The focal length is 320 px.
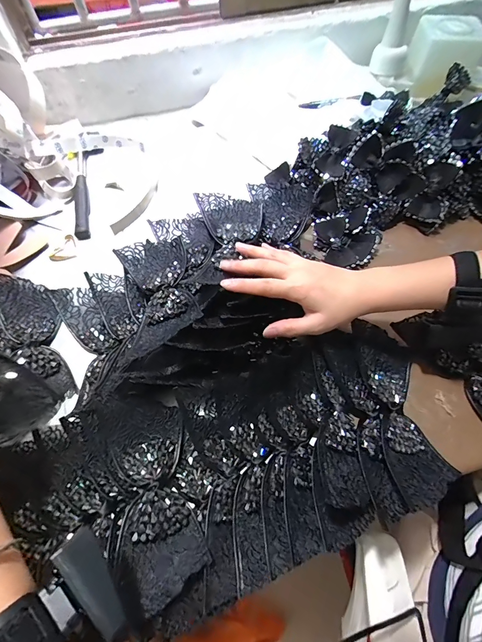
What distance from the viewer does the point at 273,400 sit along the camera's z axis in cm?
37.0

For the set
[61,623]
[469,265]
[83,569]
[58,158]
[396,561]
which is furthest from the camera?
[58,158]

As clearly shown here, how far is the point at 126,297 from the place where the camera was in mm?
458

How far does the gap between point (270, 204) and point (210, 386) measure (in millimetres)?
289

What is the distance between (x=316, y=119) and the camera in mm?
623

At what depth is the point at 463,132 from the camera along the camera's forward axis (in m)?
0.489

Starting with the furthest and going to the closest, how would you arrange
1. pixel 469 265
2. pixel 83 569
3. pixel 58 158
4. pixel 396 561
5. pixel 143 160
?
pixel 143 160 > pixel 58 158 > pixel 396 561 > pixel 469 265 > pixel 83 569

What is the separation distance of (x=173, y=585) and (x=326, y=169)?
1.918ft

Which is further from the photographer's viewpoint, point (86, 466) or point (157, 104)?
point (157, 104)

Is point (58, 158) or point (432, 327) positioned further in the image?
point (58, 158)

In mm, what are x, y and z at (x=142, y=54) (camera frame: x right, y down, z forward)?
(-187, -505, 606)

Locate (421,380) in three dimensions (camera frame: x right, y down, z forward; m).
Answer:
(0.234, 0.077, 0.414)

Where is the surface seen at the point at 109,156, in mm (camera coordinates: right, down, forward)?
(-254, -317, 617)

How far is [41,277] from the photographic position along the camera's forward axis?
505mm

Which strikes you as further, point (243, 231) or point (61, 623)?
point (243, 231)

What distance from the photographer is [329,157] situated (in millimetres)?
534

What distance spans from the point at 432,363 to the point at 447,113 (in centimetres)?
40.4

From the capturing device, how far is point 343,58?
0.644 meters

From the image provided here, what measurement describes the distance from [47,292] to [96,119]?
0.466 m

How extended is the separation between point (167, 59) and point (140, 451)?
0.704 meters

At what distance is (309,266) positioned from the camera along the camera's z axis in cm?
37.0

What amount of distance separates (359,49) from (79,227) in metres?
0.693

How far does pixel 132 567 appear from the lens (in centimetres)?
29.2
